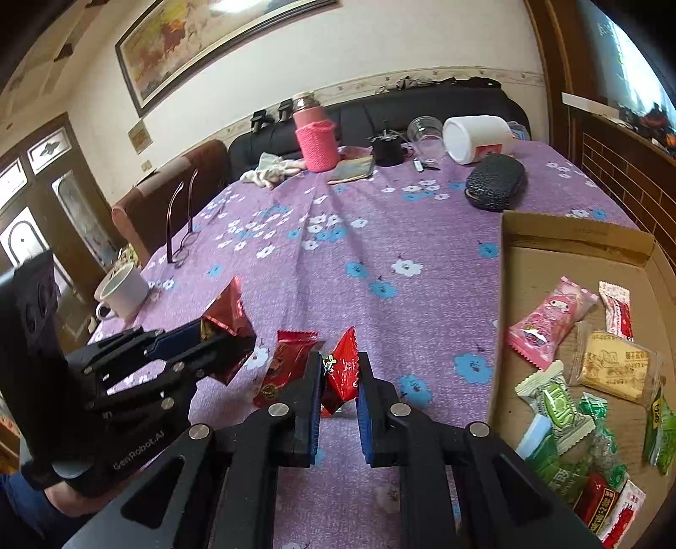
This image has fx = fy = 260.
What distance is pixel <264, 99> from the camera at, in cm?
135.4 cm.

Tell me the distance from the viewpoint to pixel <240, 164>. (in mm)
1477 mm.

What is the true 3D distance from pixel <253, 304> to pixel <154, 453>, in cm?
19.8 cm.

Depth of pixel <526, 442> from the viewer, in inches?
3.4 in.

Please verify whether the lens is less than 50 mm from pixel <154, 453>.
No.

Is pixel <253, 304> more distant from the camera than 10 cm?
Yes.

